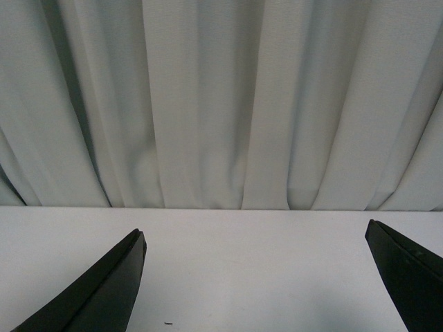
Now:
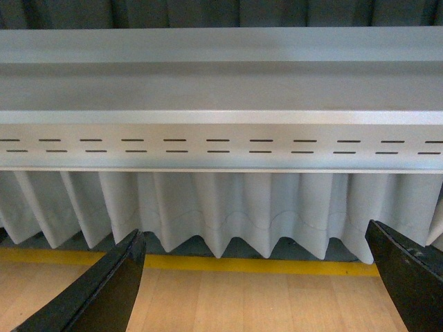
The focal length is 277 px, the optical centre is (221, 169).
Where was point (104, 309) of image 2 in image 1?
on the gripper
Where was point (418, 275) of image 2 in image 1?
on the gripper
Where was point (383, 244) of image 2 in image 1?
on the gripper
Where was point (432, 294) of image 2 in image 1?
on the gripper
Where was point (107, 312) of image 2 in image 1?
on the gripper
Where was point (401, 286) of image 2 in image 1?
on the gripper
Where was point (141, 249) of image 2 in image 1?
on the gripper
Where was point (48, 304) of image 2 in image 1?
on the gripper
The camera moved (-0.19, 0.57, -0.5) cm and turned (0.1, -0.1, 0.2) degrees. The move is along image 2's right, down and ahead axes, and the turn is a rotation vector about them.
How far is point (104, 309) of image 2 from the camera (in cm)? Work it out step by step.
Same point in image 1: it moves with the camera, so can't triangulate
Estimated depth ≈ 7.2 cm
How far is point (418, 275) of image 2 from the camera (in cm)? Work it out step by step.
Same point in image 1: it moves with the camera, so can't triangulate
Estimated depth ≈ 7.5 cm
